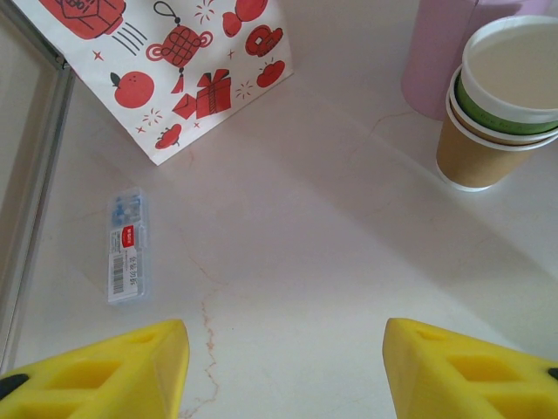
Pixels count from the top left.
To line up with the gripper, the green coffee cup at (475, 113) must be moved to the left in this image.
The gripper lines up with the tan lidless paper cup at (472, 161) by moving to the right.
